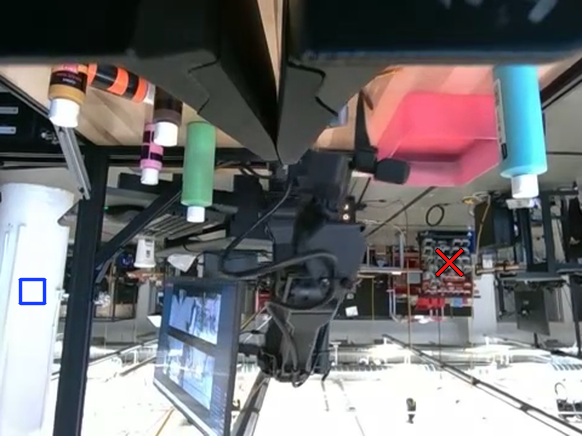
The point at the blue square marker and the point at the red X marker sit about 3.51 m from each other.
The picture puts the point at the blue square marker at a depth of 2.53 m.
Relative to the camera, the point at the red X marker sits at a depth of 3.92 m.
